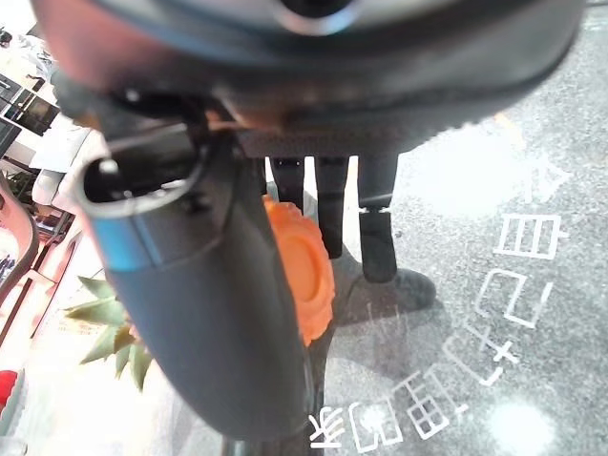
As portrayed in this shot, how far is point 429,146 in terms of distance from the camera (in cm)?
16.2

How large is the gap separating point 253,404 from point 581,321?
0.10 m

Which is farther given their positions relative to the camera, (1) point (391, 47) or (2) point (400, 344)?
(2) point (400, 344)

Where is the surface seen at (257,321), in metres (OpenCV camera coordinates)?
(-0.010, 0.020, 0.060)

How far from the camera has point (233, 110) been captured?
5.2cm

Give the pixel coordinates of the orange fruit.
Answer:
(298,275)

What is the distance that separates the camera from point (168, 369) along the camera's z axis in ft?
0.19

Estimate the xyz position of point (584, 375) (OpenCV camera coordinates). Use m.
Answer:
(0.083, 0.044, 0.083)

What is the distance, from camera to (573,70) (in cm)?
13.0

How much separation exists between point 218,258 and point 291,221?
7.3cm

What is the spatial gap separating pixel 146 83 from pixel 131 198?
0.02m

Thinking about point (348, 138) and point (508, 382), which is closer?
point (348, 138)

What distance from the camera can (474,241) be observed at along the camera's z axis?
0.400ft

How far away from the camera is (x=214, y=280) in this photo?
2.08 inches

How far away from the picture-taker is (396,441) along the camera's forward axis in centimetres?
10.8

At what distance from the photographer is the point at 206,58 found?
0.144 ft

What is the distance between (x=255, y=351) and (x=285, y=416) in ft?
0.08

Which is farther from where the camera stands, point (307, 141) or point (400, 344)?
point (400, 344)
